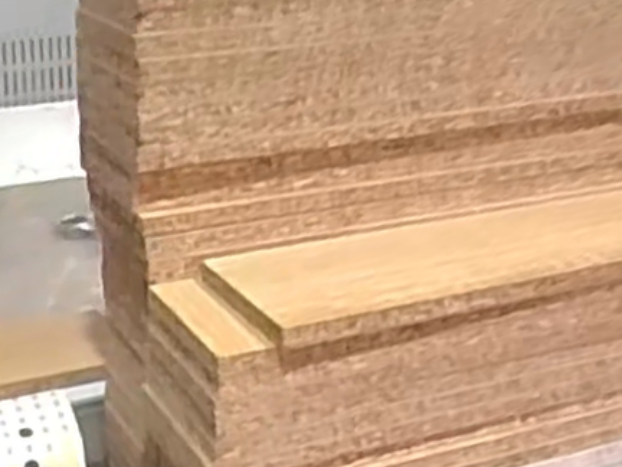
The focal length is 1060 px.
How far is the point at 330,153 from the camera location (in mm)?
620

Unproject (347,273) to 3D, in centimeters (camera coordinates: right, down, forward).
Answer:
(1.9, 2.2, 57.9)

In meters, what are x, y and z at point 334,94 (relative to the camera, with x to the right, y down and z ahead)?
(0.012, -0.077, 0.604)

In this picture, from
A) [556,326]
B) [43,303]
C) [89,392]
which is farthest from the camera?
[43,303]

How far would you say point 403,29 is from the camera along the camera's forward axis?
0.613m

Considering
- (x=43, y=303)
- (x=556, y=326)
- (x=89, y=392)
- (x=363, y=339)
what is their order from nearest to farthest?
(x=363, y=339) < (x=556, y=326) < (x=89, y=392) < (x=43, y=303)

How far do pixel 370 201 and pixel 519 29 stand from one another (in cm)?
13.3

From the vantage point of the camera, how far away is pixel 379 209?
649 millimetres

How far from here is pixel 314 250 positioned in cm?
61.1

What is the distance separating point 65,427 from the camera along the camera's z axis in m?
0.668

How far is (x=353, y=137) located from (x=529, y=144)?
0.134m

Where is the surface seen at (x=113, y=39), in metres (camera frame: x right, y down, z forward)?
(-0.105, -0.103, 0.556)

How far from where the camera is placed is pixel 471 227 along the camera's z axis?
65.8cm

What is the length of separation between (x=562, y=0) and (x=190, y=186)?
0.842 ft

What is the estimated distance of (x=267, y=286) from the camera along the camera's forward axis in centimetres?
55.8

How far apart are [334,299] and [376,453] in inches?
3.84

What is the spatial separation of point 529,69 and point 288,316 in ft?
0.809

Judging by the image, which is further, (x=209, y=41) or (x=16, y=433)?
(x=16, y=433)

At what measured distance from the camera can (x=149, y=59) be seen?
53.5 centimetres

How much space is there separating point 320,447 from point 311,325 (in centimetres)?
7.7

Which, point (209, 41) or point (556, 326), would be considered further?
point (556, 326)

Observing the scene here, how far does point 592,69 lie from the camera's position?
0.702 meters
